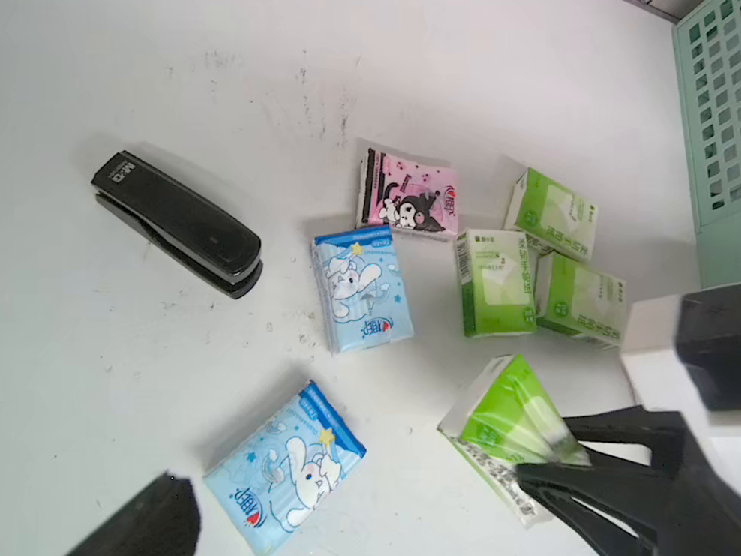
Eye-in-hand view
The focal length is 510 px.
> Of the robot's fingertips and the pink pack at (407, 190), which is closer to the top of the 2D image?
The pink pack at (407, 190).
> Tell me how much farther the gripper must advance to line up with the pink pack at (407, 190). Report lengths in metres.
0.273m.
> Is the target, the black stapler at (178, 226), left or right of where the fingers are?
Left.
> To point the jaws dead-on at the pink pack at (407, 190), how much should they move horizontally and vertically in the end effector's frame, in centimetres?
Left 2.2cm and down 6.7cm.
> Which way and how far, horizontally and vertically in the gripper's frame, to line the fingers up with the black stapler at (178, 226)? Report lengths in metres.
Left 0.148m and down 0.051m.
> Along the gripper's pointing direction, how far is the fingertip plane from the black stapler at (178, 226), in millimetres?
192mm.
